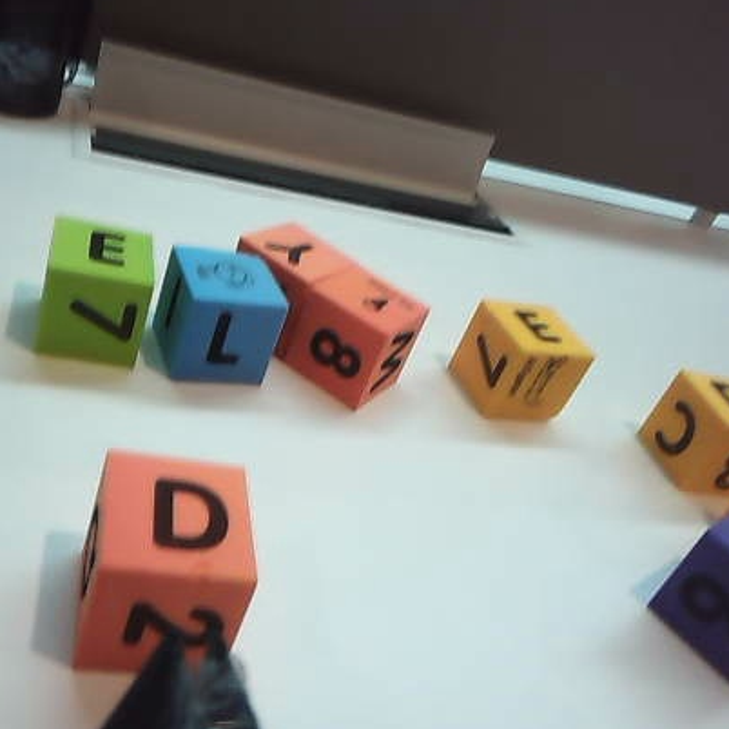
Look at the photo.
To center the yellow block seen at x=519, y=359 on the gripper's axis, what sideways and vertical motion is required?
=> In the end effector's frame, pointing the fingers straight at the yellow block seen at x=519, y=359 calls for a shift of 14.0 centimeters to the right and 15.0 centimeters down.
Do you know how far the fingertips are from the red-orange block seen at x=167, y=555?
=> Distance is 16.5 centimeters.
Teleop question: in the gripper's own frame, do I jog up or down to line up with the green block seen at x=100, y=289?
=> For pointing at the green block seen at x=100, y=289, the required vertical shift in the gripper's frame is down.
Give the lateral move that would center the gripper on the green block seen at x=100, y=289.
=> 7.4 centimeters to the left.
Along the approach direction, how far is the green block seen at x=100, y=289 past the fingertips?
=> About 28.0 centimeters, forward only.
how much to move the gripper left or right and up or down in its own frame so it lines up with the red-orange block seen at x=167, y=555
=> It's 2.5 centimeters to the left and 10.4 centimeters down.
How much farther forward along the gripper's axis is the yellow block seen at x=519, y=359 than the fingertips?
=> Roughly 32.3 centimeters ahead of the tips.
